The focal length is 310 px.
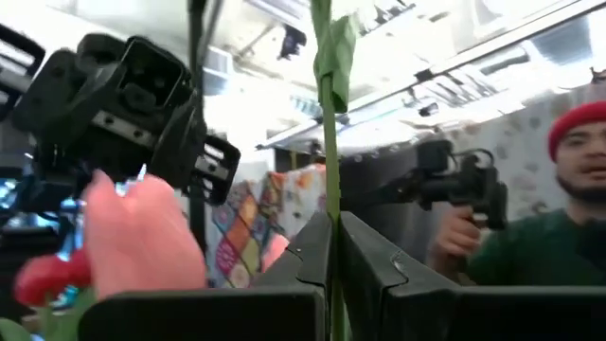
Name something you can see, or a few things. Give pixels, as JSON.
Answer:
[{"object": "person", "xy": [568, 189]}]

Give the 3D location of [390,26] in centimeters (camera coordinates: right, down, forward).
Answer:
(62.3, -108.0, 224.8)

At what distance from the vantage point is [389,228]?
219.9 cm

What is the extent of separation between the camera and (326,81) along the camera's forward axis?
0.413ft

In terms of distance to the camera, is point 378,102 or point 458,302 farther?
point 378,102

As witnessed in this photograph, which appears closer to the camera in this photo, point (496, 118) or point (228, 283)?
point (496, 118)

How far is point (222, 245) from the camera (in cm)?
358.7

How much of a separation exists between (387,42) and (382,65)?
0.320m

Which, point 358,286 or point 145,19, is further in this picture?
point 145,19

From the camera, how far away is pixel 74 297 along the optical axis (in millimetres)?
261

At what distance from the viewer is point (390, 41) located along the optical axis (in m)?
2.693

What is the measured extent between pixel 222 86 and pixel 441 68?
6.851 feet

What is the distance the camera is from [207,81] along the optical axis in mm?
3091

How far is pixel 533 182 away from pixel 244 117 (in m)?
3.245

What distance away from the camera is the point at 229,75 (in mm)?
3052

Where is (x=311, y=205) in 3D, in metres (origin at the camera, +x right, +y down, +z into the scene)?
(0.043, 0.279, 2.714)

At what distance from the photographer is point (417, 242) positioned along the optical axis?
201.8 cm

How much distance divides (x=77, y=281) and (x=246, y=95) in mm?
3589
